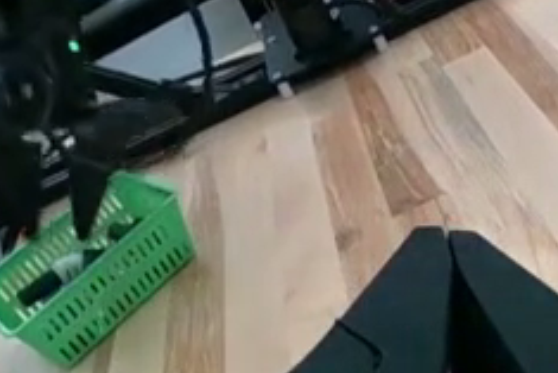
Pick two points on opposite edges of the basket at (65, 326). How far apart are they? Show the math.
Actual size ≈ 14.5 cm
Edges: (12, 334), (175, 195)
Size in pixels = sqrt((175 - 12)^2 + (334 - 195)^2) = 214 px
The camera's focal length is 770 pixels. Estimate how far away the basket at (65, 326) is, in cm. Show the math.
Depth = focal length * actual size / size in pixels = 770 * 14.5 / 214 = 52.2 cm
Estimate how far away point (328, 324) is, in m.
0.477
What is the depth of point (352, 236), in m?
0.542
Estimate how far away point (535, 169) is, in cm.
51.7
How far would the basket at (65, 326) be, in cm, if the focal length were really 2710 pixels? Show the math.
Depth = focal length * actual size / size in pixels = 2710 * 14.5 / 214 = 183.6 cm
